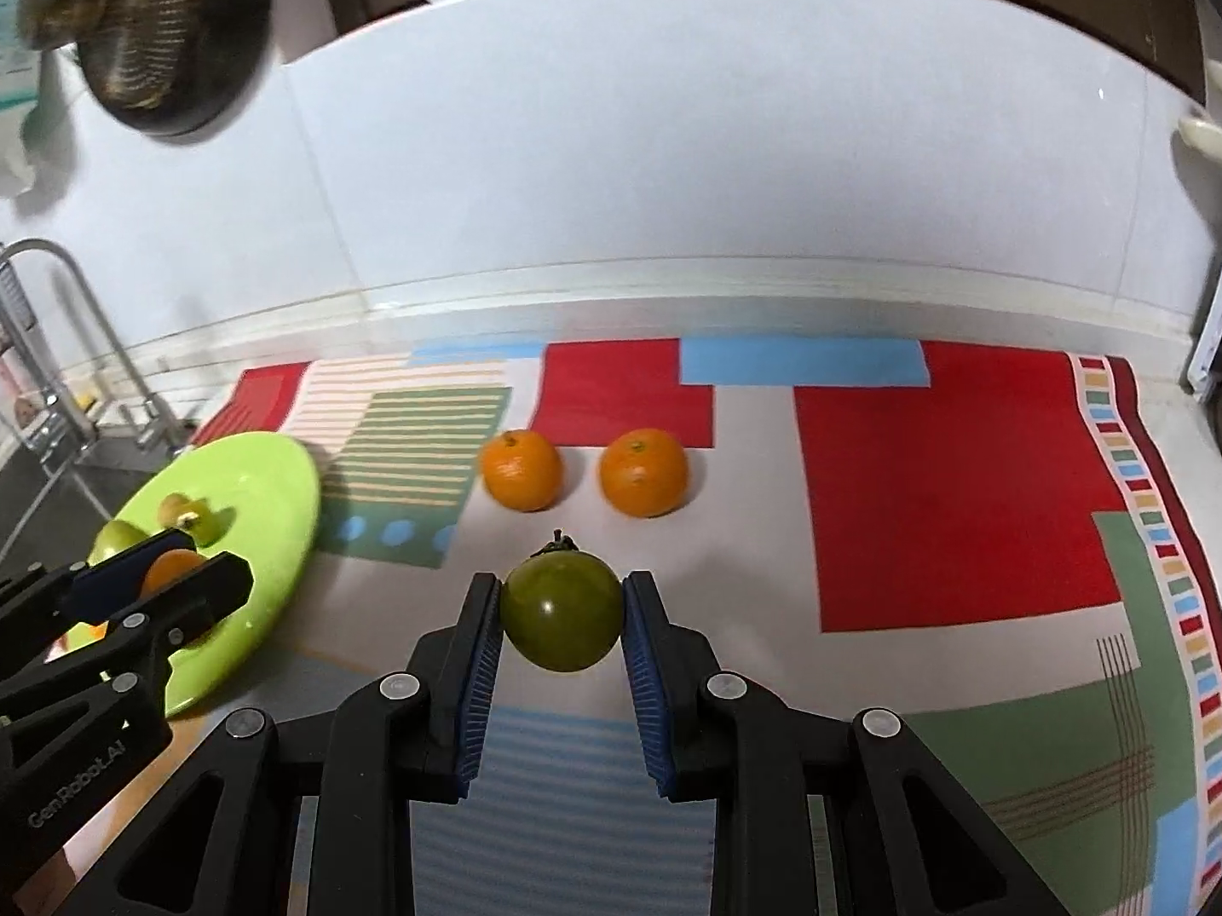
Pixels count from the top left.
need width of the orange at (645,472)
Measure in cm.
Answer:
about 4 cm
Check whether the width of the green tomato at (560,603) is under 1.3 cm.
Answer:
no
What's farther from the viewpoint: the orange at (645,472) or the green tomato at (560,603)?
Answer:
the orange
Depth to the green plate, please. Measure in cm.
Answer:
about 30 cm
